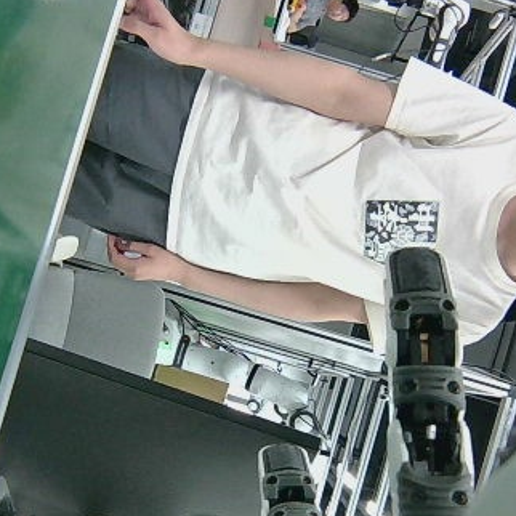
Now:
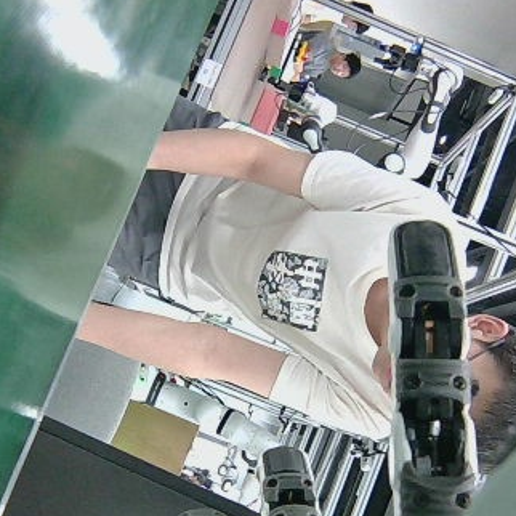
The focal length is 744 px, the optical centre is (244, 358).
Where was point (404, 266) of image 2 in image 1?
moved
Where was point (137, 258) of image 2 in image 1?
[145, 218]
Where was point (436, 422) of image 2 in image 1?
moved
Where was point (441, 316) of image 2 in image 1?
moved
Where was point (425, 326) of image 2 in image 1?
moved
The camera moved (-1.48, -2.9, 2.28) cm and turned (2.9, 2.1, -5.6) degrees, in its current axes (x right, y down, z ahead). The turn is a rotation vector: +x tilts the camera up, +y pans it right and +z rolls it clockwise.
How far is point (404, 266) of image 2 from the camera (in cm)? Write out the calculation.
Match in image 1: it moved, so can't triangulate
Estimated depth: about 18.1 cm
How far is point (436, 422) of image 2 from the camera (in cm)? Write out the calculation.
Match in image 1: it moved, so can't triangulate
Estimated depth: about 18.1 cm
